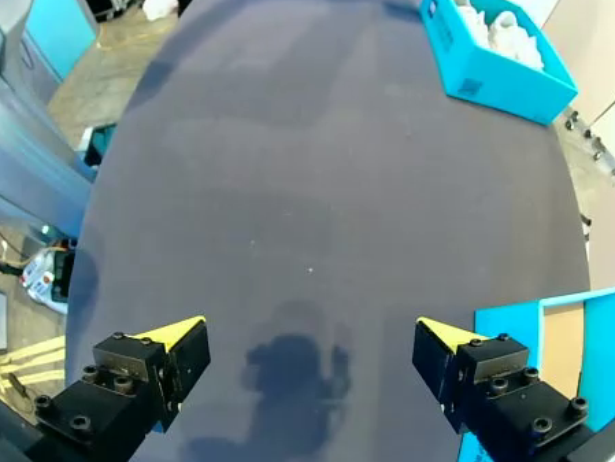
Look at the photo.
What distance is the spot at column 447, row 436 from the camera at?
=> Around 310 mm
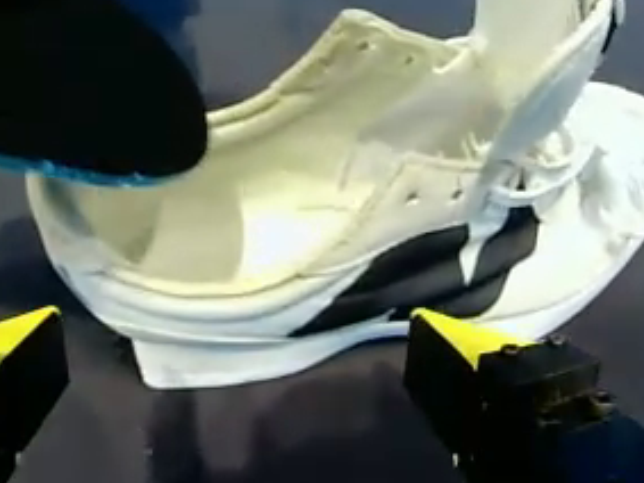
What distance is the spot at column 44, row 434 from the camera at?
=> Around 195 mm
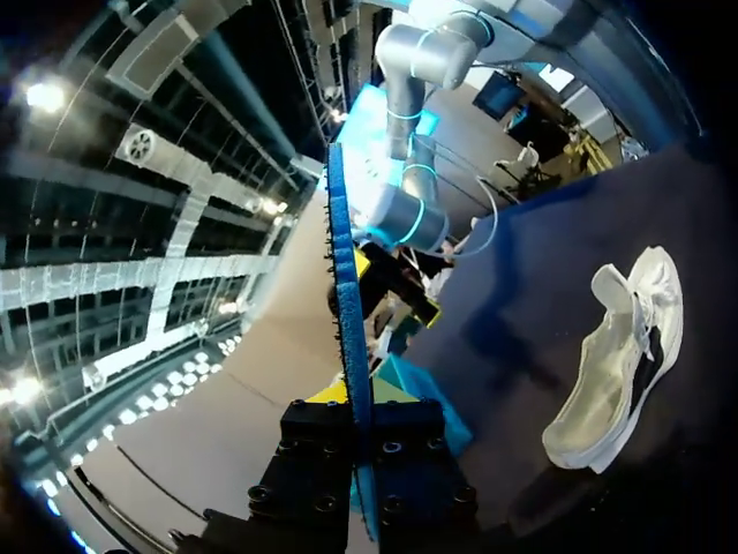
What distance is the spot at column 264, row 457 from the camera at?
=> Around 1437 mm
